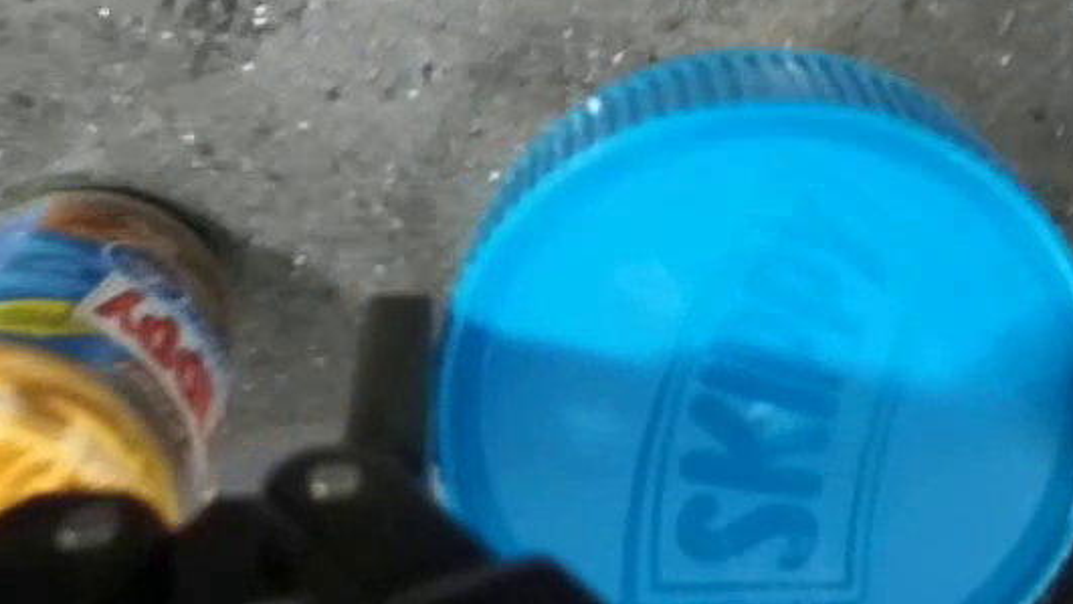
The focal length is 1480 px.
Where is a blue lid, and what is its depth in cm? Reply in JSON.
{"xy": [772, 370], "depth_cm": 15.3}
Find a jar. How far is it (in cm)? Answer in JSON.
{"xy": [13, 384], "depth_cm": 26.3}
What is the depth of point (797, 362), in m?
0.15
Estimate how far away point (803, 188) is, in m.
0.15
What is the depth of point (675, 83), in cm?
15.4
